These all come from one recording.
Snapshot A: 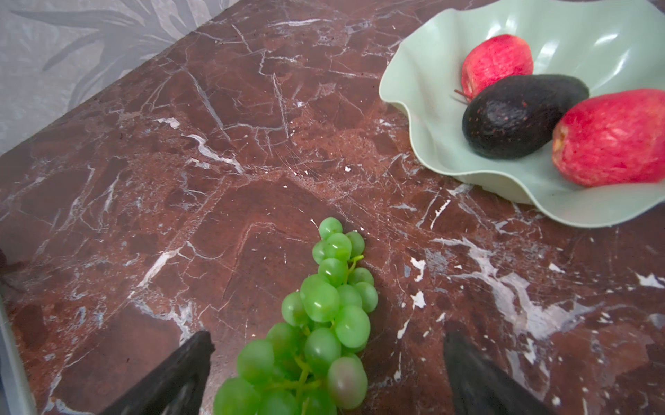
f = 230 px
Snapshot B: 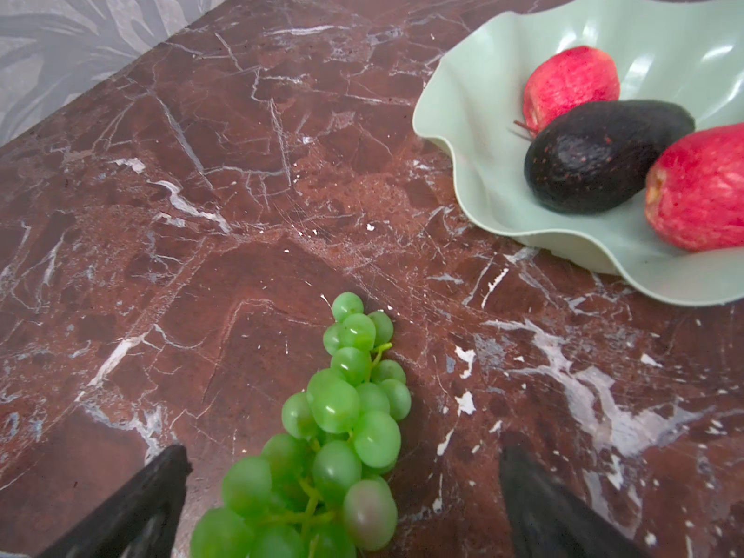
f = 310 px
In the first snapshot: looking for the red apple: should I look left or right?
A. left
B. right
B
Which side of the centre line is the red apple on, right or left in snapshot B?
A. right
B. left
A
